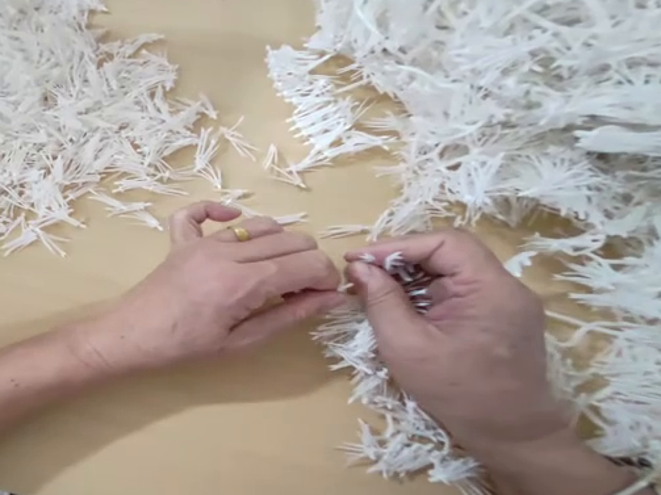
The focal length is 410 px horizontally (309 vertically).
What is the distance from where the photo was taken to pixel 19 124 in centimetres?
24.0

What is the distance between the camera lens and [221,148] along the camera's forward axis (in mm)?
301

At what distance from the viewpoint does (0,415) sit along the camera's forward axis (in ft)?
0.479

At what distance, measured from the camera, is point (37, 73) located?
10.19 inches

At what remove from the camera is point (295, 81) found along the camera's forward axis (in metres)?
0.328

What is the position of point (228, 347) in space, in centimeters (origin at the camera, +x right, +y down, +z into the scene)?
(-4.4, 6.3, 19.5)

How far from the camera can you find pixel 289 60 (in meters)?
0.331

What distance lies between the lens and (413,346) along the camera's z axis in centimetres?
21.9

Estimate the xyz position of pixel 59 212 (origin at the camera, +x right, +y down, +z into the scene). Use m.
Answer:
(-0.170, -0.036, 0.238)

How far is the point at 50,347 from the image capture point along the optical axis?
172mm

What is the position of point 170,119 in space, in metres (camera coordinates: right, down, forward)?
(-0.105, -0.120, 0.287)

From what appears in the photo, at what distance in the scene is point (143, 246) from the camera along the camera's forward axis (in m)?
0.251
